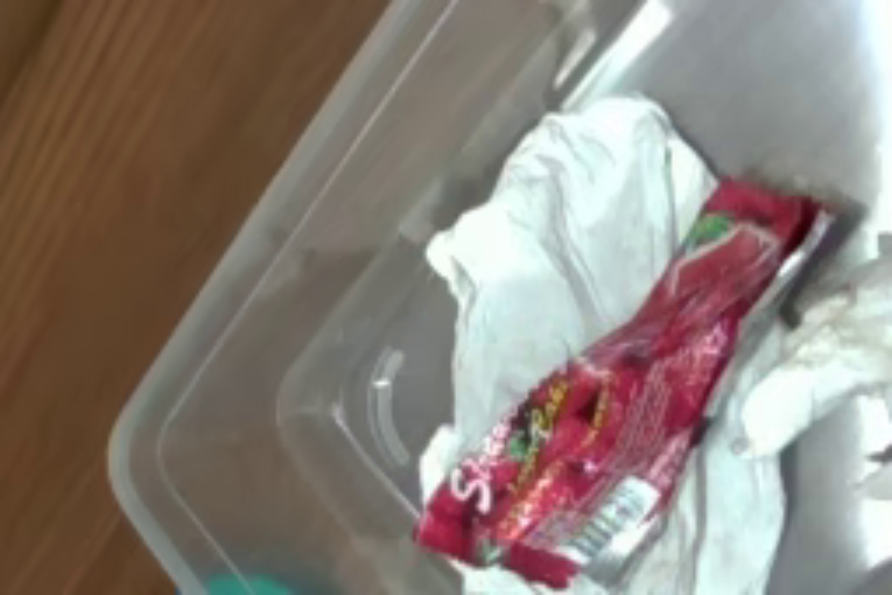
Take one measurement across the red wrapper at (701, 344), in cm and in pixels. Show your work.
Physical size ~ 12.9 cm
Opposite edges: (496, 561), (827, 211)
Size in the image = sqrt((827 - 496)**2 + (561 - 211)**2) = 482 px
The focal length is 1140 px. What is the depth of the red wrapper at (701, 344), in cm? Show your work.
Distance = focal length * physical size / size in the image = 1140 * 12.9 / 482 = 30.5 cm
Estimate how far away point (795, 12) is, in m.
0.311
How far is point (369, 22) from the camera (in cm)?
38.3
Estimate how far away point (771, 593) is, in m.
0.333
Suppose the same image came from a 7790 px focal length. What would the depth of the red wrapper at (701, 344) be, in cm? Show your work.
Distance = focal length * physical size / size in the image = 7790 * 12.9 / 482 = 208.5 cm
